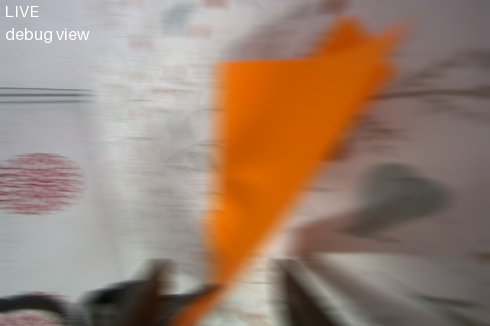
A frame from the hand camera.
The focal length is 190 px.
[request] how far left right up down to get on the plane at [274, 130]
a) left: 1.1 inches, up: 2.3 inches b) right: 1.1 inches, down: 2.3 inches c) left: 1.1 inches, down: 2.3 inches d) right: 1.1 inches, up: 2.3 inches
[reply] d) right: 1.1 inches, up: 2.3 inches
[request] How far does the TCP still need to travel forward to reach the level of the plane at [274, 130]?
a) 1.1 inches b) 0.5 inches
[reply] a) 1.1 inches
